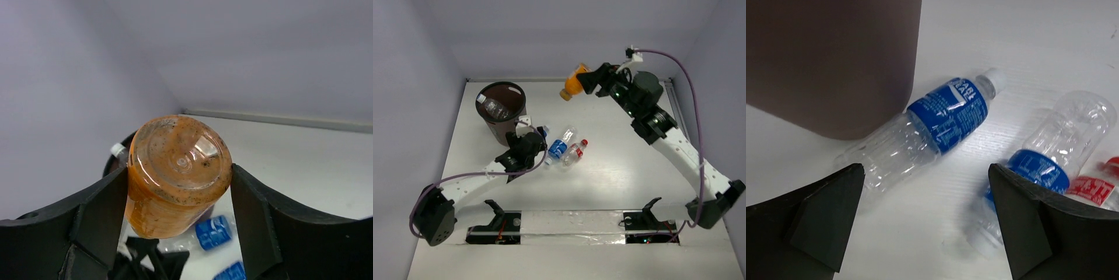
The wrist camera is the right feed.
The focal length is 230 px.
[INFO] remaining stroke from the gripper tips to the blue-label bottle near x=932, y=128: 0.069 m
